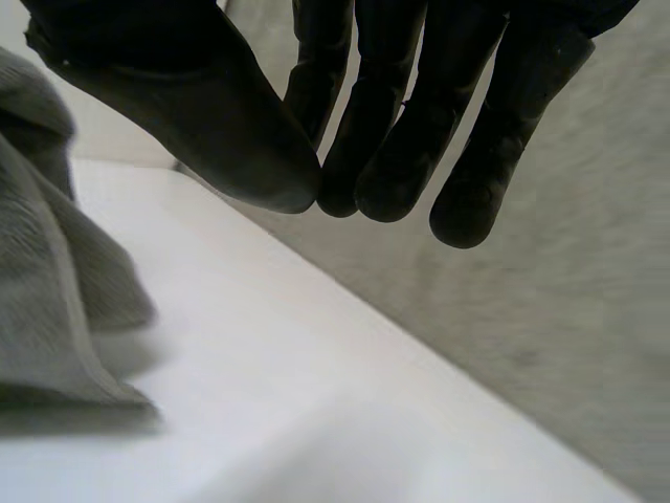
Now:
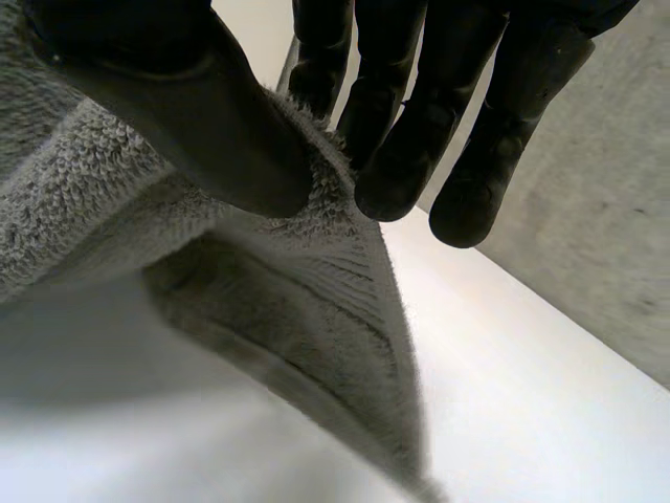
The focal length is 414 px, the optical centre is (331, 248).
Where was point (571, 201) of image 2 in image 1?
[454, 261]
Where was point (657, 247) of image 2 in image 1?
[529, 301]
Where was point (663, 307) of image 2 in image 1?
[540, 357]
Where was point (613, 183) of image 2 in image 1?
[488, 243]
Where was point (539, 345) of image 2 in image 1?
[432, 406]
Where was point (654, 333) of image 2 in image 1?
[536, 382]
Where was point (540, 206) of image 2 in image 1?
[429, 266]
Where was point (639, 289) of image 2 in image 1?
[519, 341]
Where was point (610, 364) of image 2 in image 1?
[501, 417]
